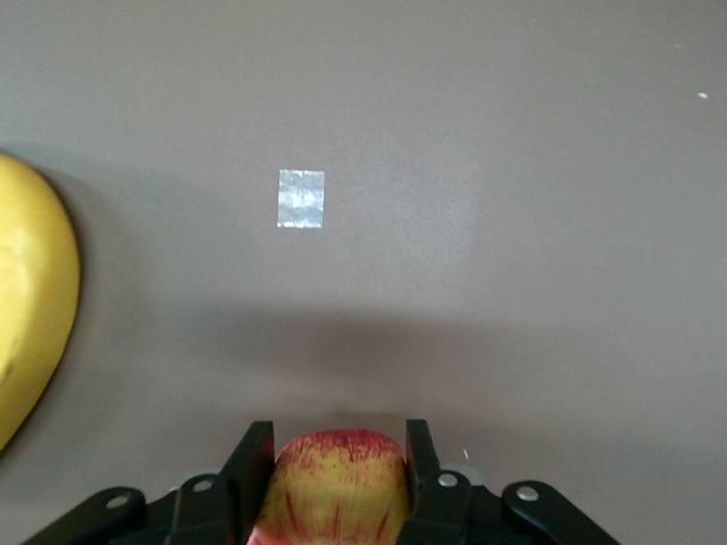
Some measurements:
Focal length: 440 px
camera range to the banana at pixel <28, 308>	20.8 cm.
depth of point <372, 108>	22.8 cm.
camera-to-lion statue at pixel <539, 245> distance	Not in this picture.
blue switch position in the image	Blue switch not found.
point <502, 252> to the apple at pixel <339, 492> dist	14.8 cm.
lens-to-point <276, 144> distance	23.0 cm.
